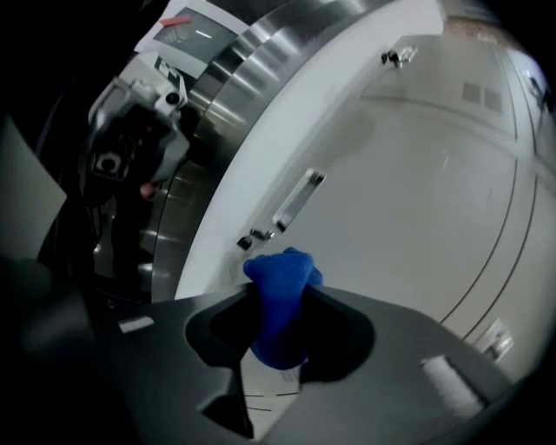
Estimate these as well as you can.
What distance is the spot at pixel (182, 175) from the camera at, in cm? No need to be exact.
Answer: approx. 17 centimetres
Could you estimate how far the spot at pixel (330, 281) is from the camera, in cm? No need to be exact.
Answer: approx. 13 centimetres
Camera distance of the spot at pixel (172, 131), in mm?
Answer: approx. 108 millimetres
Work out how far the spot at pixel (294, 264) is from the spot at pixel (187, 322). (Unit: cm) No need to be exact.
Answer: approx. 7 centimetres
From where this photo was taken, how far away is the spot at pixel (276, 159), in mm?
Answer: approx. 260 millimetres
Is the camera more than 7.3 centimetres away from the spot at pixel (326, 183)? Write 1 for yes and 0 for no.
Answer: 1
